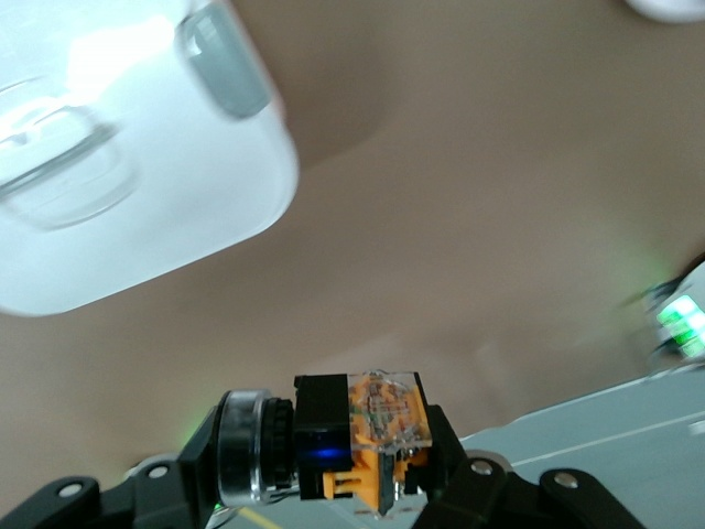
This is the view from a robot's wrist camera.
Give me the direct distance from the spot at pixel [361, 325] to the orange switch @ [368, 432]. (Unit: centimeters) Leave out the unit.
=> 50.8
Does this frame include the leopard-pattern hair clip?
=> no
